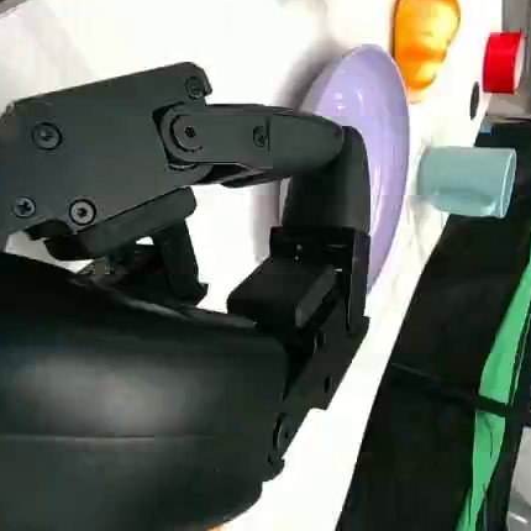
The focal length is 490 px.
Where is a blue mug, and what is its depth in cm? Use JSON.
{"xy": [468, 180], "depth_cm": 52.2}
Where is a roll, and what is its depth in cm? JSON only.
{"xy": [427, 31], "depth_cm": 40.3}
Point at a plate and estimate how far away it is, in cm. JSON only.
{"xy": [385, 111], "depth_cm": 40.2}
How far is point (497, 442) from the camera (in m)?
0.91
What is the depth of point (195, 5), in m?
0.22
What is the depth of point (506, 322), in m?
0.92
